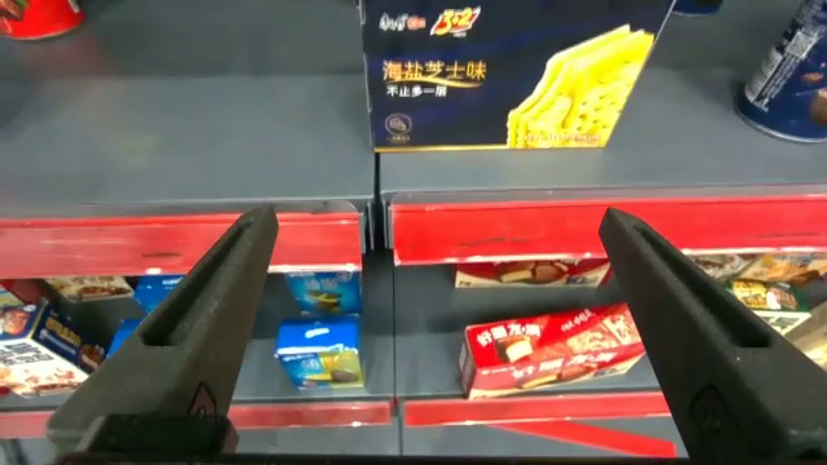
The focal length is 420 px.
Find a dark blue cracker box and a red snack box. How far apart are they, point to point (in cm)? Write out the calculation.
Dark blue cracker box: pixel (317, 342), depth ≈ 45.7 cm
Red snack box: pixel (573, 346), depth ≈ 47.0 cm
Offset in the image plane ≈ 28.4 cm
Depth offset = 47.0 - 45.7 = 1.3 cm
Total distance = √(offset in the image plane² + depth offset²) = √(28.4² + 1.3²) = 28.4 cm
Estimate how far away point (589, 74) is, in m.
0.22
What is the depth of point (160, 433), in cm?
6.0
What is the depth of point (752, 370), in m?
0.07
